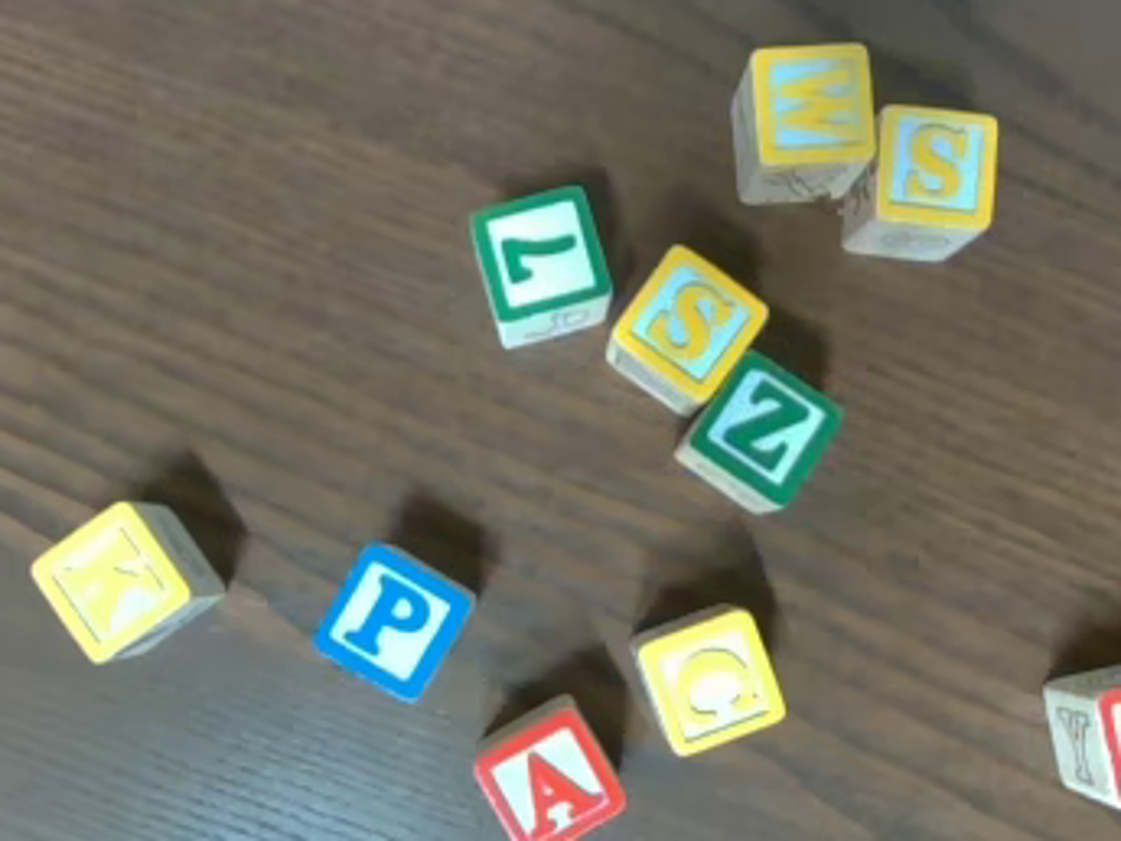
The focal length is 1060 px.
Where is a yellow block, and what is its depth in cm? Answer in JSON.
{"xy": [708, 682], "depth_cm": 26.5}
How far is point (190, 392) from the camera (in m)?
0.294
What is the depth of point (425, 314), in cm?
29.6
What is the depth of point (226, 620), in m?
0.293
